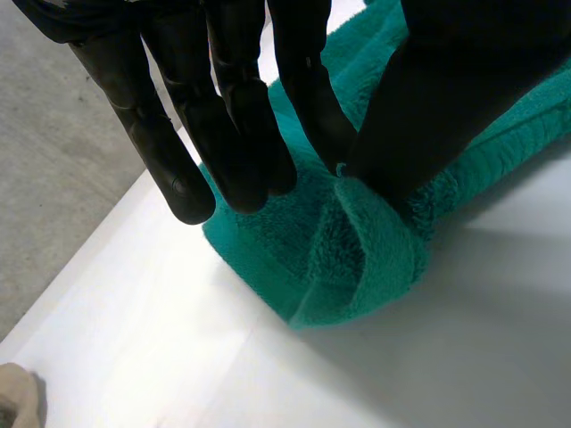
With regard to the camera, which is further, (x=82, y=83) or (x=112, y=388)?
(x=82, y=83)

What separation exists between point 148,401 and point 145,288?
0.107 meters

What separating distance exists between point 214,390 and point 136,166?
0.575 metres

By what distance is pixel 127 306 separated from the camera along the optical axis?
0.276m

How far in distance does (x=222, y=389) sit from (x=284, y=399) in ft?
0.120

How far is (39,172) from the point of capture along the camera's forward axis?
1.829 ft

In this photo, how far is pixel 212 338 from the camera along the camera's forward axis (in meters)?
0.182

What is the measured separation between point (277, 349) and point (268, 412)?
0.025 m

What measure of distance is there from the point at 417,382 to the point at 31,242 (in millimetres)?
630

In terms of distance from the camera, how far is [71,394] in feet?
0.795

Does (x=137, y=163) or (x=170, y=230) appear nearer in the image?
(x=170, y=230)

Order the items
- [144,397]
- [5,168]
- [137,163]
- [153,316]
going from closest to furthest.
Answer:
[144,397] < [153,316] < [5,168] < [137,163]

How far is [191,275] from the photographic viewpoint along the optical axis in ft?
0.790

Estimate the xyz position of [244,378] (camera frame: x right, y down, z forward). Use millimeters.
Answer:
(-18, 70, 152)

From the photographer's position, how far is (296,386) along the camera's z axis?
0.134 meters

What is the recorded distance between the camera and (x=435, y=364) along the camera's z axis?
112 millimetres

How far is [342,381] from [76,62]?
67.3cm

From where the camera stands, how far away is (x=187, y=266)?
253 millimetres

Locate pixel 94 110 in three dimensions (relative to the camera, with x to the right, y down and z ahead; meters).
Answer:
(-0.333, -0.185, 0.602)

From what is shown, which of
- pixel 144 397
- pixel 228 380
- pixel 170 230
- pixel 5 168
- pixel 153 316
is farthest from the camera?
pixel 5 168

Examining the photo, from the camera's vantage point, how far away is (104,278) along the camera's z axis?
361mm

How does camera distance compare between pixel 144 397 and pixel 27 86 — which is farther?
pixel 27 86

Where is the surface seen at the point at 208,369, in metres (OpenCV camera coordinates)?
(-0.038, 0.074, 0.170)
